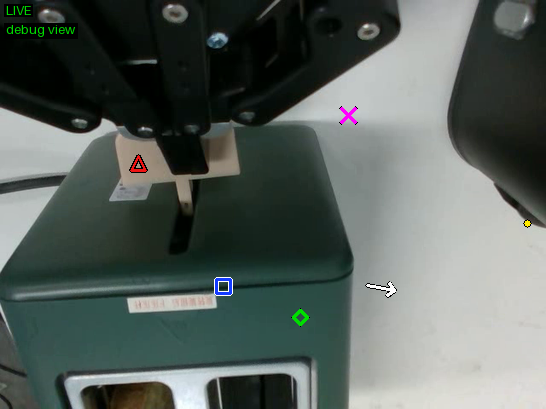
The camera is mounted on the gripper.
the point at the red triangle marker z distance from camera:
21 cm
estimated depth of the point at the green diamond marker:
18 cm
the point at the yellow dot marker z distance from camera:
36 cm
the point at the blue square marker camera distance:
18 cm
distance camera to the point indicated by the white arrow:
38 cm
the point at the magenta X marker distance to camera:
31 cm
